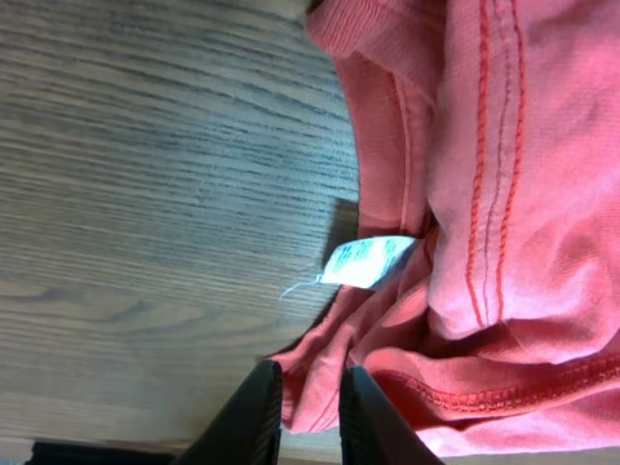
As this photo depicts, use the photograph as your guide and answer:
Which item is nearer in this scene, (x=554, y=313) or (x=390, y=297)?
(x=554, y=313)

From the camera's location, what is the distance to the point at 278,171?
133 millimetres

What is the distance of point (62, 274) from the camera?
174 mm

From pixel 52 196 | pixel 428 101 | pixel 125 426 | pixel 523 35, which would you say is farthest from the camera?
pixel 125 426

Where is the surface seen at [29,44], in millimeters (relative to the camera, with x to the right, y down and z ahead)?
(-73, -49, 109)

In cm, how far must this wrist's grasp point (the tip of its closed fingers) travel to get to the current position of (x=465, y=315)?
5.6

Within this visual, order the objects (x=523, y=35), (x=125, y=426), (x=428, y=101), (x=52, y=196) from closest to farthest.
(x=523, y=35) < (x=428, y=101) < (x=52, y=196) < (x=125, y=426)

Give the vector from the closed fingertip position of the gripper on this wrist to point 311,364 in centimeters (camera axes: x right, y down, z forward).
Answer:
(0.1, 3.0, 10.6)

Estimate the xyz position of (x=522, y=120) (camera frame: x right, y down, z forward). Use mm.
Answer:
(46, -24, 91)

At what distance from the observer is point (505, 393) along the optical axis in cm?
14.9

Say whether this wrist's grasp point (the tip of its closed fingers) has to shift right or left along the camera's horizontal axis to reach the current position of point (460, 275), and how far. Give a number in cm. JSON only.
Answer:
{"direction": "right", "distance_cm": 4.1}

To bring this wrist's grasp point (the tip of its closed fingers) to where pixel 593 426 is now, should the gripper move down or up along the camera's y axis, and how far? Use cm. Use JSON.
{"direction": "down", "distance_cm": 4.6}

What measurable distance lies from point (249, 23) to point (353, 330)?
12.1cm

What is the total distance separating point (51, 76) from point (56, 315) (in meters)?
0.125

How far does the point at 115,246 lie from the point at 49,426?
0.218 m

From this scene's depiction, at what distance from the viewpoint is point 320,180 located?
13.5cm

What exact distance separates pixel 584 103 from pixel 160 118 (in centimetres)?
10.7

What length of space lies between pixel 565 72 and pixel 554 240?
0.152 ft

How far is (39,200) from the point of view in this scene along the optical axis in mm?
146

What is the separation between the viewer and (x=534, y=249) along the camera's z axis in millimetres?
111

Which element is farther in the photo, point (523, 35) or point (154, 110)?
point (154, 110)

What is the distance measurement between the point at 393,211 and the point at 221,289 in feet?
0.265

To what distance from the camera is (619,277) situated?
12.4 centimetres

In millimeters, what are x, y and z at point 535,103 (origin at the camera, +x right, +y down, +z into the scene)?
(48, -28, 89)

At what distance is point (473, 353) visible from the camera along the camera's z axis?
14.5 centimetres

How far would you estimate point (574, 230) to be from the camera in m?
0.114

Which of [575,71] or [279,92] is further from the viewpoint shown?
[279,92]
